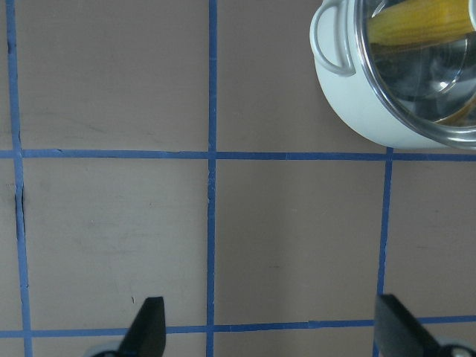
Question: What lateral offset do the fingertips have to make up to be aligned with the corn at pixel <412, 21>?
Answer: 17.1 cm to the right

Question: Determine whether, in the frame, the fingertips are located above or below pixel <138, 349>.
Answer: above

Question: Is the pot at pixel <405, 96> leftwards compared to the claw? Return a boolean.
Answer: false

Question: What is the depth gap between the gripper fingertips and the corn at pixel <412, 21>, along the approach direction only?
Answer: approx. 22.6 cm

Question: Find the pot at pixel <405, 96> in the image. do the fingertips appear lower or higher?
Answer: lower

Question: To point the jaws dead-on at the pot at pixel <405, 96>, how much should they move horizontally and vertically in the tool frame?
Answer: 18.6 cm to the right, then 13.0 cm up

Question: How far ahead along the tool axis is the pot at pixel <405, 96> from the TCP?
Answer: approx. 26.6 cm

